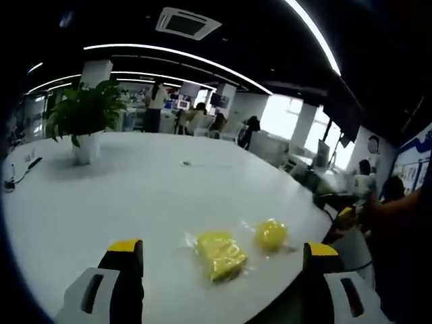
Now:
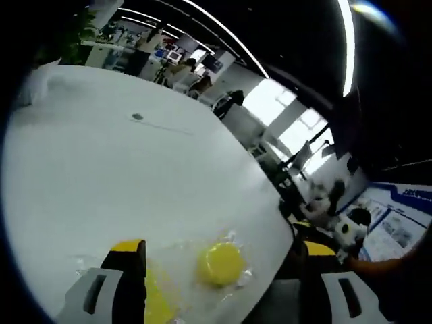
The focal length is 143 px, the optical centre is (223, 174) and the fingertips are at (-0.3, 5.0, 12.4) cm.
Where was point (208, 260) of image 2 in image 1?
[265, 230]
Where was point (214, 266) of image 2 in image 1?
[269, 234]
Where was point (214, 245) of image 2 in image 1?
[265, 222]
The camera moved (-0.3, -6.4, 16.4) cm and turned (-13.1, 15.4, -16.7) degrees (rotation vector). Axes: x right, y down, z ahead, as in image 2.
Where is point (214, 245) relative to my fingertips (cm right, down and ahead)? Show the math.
Match in image 1: (265, 222)
Lens distortion: small
With the camera's turn undone = (265, 222) rotated by (13.1, -15.4, 16.7) degrees = (215, 191)
Parallax in y = 191 - 245 = -54 px
Pixels from centre = 191 - 174 = 17 px
Depth = (focal length * move down - pixels from centre * move ahead) / parallax = (143 * (-6.4) - 17 * 16.4) / (-54) = (-915.2 - 278.8) / (-54) = -1194 / (-54) = 22.1 cm
Right of the camera ~ -1.5 cm
Down from the camera ~ 11.9 cm
From the fingertips = (right, down, depth) - fingertips = (-1.5, 11.9, 22.1) - (-0.3, 5.0, 12.4) = (-1.2, 6.9, 9.7) cm
Would closing now pinch that exact spot? no
